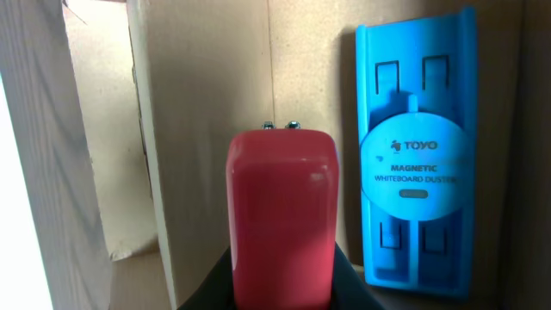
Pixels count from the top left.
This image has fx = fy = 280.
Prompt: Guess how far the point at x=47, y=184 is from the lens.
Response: 296 millimeters

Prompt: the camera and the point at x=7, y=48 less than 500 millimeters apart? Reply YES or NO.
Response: YES

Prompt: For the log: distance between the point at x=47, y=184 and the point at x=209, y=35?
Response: 292 millimeters

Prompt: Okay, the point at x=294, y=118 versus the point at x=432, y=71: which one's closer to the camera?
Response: the point at x=432, y=71

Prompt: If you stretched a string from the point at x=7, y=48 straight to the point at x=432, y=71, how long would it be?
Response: 385 millimeters

